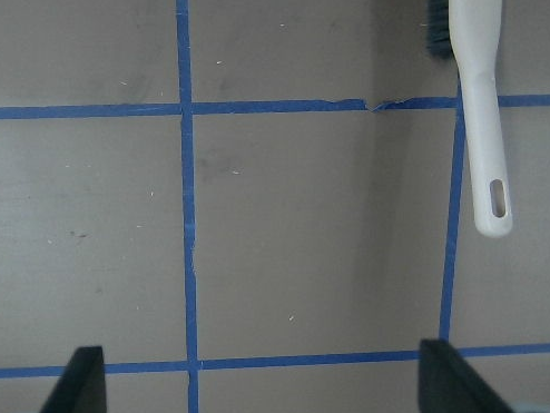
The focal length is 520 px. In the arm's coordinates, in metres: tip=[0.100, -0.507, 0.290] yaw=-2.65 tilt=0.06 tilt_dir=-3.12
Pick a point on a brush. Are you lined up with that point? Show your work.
Brush: at (480, 33)
Spot straight below the gripper: (218, 192)
Gap right in the image: about 0.191 m
Gap up in the image: about 0.121 m
Image right, in the arm's axes = (cos(yaw), sin(yaw)) = (cos(-2.65), sin(-2.65)) = (-0.882, -0.472)
Image up, in the arm's axes = (-sin(yaw), cos(yaw)) = (0.472, -0.882)
Move = gap right * image right + gap up * image up = 0.191 * (-0.882, -0.472) + 0.121 * (0.472, -0.882) = (-0.111, -0.197) m
Goal = tip + move = (0.100, -0.507) + (-0.111, -0.197) = (-0.011, -0.704) m
Length of the move = sqrt((-0.111)^2 + (-0.197)^2) = 0.226 m
Lined up (within 0.02 m)? 0.226 >= 0.02, so no
